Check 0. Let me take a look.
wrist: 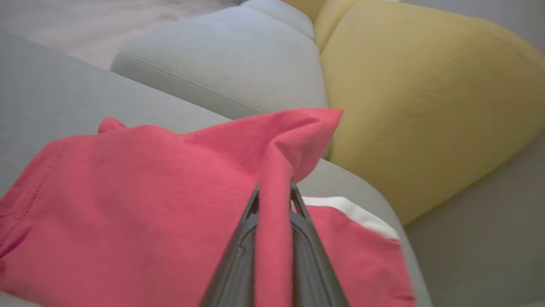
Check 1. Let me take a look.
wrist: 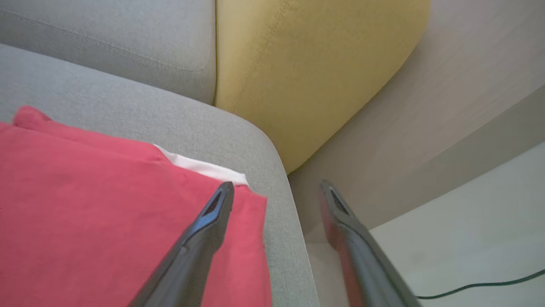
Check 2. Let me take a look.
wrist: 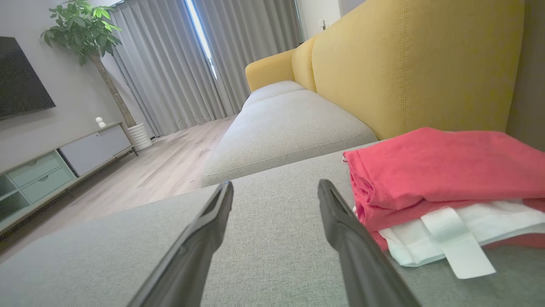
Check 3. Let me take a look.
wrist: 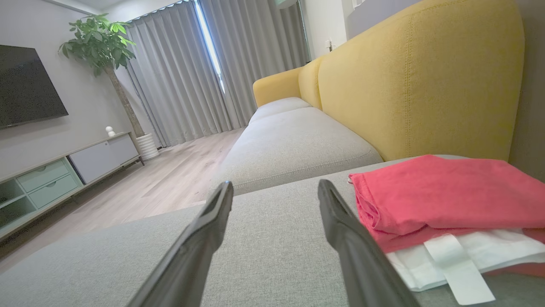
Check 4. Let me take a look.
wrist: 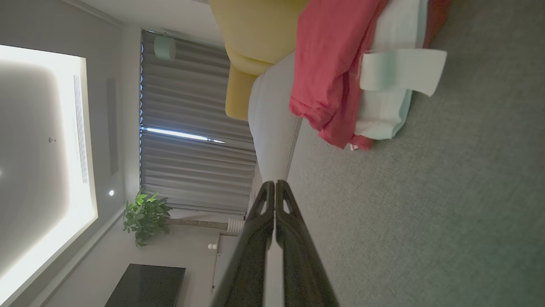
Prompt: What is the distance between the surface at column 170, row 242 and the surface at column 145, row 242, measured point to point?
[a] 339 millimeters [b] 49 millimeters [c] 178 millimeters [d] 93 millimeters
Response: a

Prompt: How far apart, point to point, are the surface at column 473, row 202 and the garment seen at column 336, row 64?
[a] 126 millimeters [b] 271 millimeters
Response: a

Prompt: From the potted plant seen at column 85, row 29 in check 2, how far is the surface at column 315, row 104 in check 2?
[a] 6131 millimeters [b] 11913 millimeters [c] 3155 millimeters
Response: c

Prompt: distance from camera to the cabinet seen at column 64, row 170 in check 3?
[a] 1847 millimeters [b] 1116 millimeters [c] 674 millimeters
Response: a

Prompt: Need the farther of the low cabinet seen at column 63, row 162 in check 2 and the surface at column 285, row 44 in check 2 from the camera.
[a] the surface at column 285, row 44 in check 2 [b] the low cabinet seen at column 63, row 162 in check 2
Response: a

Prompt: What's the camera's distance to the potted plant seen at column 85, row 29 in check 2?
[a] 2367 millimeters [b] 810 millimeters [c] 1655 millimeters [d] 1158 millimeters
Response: a

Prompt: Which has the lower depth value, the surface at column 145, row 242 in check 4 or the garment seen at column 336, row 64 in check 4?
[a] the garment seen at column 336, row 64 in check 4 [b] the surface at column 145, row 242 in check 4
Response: a

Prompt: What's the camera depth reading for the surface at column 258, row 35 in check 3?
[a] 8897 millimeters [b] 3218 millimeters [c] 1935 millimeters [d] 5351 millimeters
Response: b

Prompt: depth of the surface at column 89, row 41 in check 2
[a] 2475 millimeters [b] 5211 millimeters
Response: a

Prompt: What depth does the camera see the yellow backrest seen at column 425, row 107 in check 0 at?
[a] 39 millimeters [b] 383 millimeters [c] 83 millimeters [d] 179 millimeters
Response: b

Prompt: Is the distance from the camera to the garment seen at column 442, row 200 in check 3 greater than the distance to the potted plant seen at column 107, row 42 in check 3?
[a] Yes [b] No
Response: b

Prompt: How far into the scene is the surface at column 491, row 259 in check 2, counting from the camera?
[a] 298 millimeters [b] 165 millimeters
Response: b

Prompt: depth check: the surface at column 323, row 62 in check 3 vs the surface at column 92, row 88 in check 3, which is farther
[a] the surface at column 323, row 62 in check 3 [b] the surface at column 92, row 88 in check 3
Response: b

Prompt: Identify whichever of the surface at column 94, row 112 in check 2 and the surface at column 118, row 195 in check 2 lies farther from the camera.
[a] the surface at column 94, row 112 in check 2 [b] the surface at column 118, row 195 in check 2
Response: a

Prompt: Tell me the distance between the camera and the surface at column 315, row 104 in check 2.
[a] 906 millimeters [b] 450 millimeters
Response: a

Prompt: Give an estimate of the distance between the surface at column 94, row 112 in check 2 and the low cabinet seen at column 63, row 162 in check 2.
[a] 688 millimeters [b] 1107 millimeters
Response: b

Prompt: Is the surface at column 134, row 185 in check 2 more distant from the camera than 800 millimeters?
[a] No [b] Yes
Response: b

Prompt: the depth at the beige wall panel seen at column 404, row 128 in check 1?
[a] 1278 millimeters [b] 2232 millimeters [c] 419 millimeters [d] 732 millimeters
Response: c

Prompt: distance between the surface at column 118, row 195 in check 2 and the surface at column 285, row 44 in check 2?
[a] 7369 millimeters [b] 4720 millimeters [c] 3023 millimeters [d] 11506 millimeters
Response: c

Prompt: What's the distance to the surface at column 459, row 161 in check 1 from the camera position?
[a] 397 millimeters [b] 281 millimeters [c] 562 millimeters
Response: a

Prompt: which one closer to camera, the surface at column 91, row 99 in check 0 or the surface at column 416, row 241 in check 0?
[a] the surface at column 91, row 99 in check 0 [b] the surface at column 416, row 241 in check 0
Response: a

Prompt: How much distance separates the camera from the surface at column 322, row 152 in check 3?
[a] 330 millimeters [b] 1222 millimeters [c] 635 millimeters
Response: c

